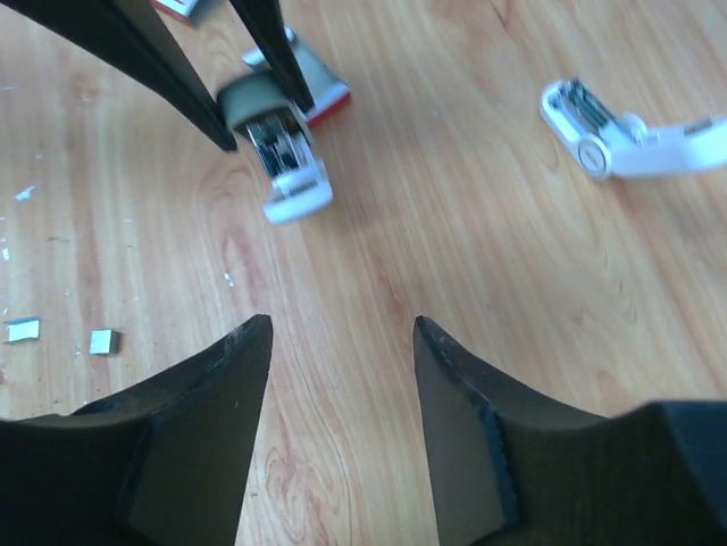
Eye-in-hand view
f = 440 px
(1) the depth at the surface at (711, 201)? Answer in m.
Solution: 0.245
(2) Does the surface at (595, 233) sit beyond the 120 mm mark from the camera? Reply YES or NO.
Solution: YES
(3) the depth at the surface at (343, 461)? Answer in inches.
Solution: 8.9
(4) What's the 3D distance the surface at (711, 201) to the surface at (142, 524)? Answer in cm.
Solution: 30.1
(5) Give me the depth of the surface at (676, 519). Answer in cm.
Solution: 3.1
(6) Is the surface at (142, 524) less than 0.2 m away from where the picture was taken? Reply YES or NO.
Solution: YES
